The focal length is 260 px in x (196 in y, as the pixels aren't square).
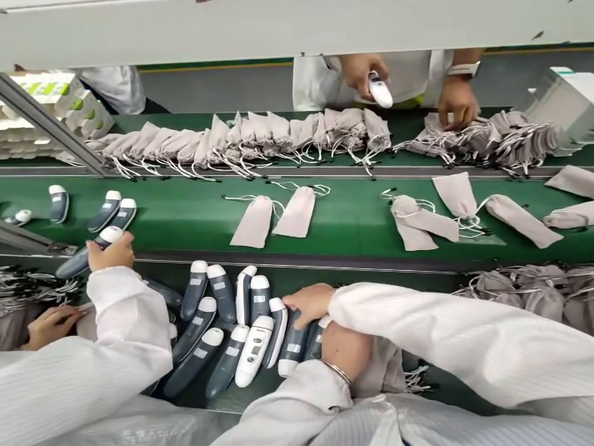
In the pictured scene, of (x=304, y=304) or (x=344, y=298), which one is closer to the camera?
(x=344, y=298)

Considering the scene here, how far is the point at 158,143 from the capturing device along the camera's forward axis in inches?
32.22

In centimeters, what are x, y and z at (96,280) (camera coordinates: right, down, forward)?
(-32.3, 12.2, 39.5)

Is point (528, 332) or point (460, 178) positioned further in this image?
point (460, 178)

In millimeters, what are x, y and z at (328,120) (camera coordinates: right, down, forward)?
(89, -384, 828)

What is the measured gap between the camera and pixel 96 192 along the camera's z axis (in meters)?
0.777

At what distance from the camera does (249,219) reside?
0.616 m

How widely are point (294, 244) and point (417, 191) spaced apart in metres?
0.370

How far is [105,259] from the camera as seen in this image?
0.429 meters

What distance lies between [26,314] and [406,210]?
0.832 metres

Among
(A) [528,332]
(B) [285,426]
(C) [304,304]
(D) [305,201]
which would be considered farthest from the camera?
(D) [305,201]

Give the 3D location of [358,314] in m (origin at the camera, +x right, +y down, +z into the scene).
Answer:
(0.079, 0.156, 0.321)

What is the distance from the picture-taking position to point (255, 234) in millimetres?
597

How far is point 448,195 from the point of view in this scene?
2.165 feet

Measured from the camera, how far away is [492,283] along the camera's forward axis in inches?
17.85

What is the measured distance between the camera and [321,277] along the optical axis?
0.634 m

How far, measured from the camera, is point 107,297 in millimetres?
375

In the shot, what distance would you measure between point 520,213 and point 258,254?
1.926ft

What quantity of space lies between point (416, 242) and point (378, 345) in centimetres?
29.7

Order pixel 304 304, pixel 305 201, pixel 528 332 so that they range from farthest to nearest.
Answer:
pixel 305 201, pixel 304 304, pixel 528 332

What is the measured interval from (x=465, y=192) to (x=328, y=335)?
546 mm

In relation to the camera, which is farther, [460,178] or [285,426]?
[460,178]

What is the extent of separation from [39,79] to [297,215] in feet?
2.930
